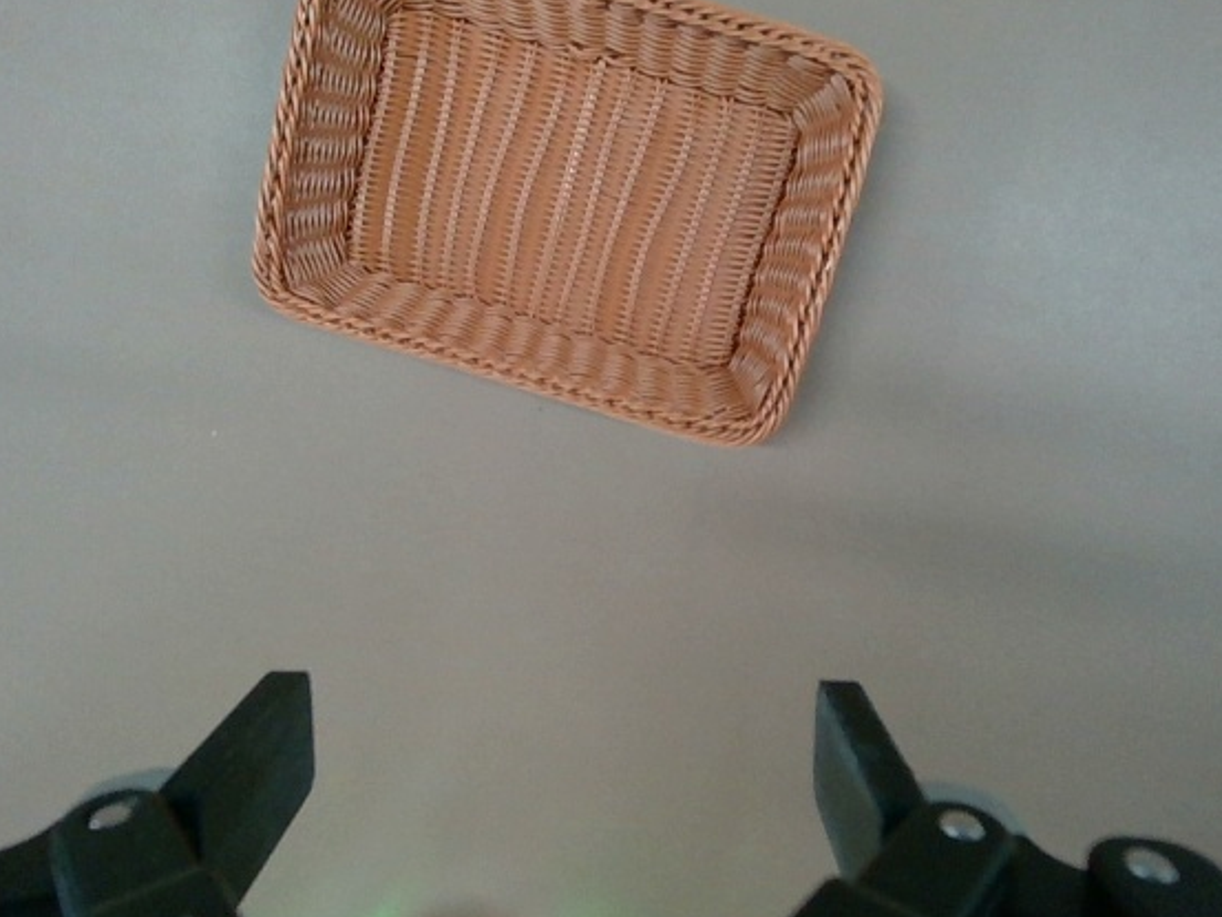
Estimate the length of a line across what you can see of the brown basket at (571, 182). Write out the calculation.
True size ≈ 34.4 cm
Opposite edges: (282, 94), (836, 261)
Size in the image = √((836 - 282)² + (261 - 94)²) = 579 px
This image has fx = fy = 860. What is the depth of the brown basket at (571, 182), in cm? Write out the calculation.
Depth = focal length · true size / size in the image = 860 · 34.4 / 579 = 51.1 cm
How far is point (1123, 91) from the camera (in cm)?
53.6
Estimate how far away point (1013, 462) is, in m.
0.583
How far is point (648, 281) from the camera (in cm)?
57.2
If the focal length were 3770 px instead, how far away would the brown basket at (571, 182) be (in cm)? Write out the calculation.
Depth = focal length · true size / size in the image = 3770 · 34.4 / 579 = 224.0 cm
